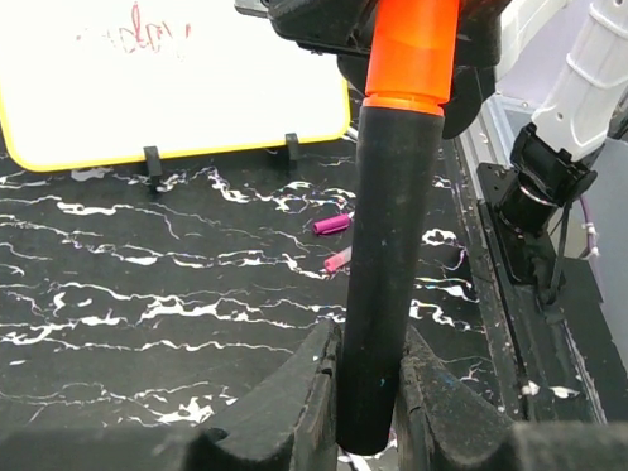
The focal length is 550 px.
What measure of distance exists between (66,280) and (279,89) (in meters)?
0.296

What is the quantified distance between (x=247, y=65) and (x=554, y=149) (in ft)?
1.098

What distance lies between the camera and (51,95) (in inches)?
21.57

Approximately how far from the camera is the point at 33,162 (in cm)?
54.9

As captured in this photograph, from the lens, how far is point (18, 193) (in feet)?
1.826

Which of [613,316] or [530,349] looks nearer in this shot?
[530,349]

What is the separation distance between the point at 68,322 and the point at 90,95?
225mm

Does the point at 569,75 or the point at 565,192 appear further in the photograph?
the point at 565,192

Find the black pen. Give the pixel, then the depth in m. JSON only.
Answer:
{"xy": [374, 284], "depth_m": 0.114}

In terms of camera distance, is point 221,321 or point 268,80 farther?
point 268,80

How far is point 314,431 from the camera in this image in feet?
0.247

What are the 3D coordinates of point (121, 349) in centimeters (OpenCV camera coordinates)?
(-15.6, 9.4, 46.3)

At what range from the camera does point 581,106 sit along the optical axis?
0.486 m

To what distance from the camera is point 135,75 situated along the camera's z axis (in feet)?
1.873

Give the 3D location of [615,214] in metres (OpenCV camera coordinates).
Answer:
(0.415, -0.031, 0.711)

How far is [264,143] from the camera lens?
24.59 inches

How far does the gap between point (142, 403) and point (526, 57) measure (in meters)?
0.715

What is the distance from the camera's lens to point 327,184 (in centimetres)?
64.5
